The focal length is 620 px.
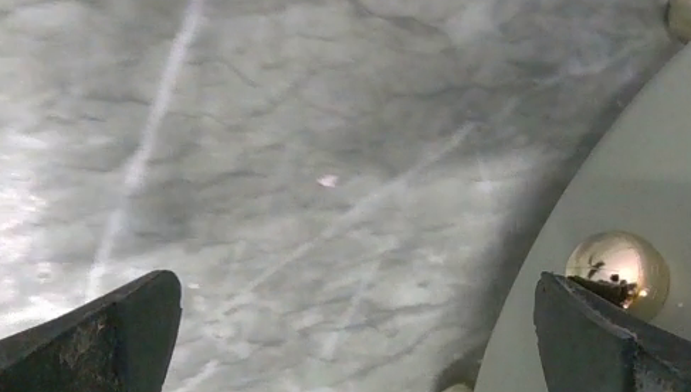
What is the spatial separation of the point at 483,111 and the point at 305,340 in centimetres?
8.9

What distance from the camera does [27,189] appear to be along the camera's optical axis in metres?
0.153

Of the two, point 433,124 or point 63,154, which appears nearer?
point 63,154

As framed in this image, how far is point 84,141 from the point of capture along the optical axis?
152mm

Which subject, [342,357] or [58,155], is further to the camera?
[342,357]

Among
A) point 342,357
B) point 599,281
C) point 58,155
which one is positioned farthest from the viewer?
point 342,357

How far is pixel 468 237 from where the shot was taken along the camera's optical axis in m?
0.197

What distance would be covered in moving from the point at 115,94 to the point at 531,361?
120 mm

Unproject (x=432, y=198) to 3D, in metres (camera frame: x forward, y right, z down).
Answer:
(0.187, 0.027, 0.001)

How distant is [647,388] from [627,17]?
5.24 inches

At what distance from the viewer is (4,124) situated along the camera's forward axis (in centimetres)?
14.6

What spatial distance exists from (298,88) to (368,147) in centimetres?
2.6

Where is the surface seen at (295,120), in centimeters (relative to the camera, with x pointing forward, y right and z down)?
(16.5, -1.3, -2.0)

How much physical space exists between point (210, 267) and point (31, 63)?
68 mm

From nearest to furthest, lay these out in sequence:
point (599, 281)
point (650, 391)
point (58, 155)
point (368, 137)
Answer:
point (650, 391) → point (599, 281) → point (58, 155) → point (368, 137)

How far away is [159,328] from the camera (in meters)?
0.138

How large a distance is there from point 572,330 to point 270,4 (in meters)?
0.102

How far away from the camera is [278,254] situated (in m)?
0.180

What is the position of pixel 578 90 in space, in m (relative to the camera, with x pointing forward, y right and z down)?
(0.186, 0.072, -0.032)

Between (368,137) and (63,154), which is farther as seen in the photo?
(368,137)

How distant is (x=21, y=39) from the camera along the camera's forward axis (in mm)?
140

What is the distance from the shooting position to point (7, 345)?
0.348 feet

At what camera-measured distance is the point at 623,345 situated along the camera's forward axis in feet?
0.305
